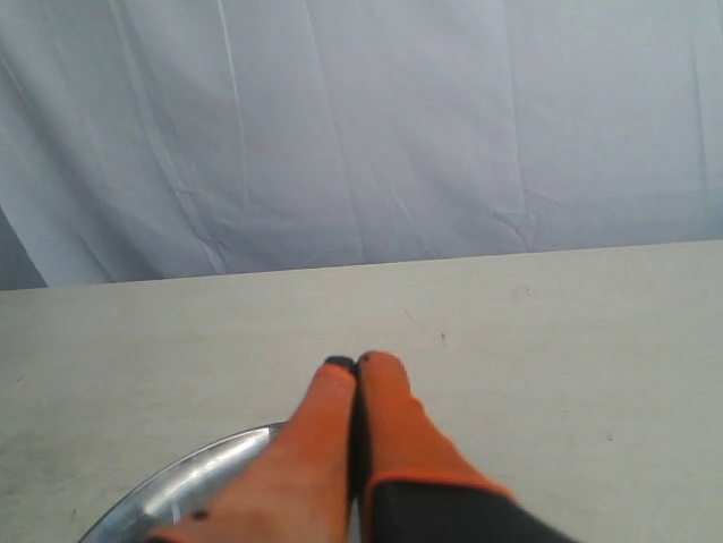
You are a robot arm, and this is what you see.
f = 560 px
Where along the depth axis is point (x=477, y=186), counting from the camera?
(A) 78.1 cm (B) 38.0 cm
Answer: A
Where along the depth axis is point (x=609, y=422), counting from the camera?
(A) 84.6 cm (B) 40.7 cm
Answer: B
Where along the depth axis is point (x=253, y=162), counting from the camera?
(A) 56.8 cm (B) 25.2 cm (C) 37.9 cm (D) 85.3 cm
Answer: D
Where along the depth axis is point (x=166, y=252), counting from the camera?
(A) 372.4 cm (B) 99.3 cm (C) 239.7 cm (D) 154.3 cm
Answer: B
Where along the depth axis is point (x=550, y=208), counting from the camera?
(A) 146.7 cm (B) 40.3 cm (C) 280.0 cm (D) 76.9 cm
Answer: D
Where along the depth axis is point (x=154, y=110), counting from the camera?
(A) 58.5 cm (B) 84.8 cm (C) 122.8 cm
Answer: B
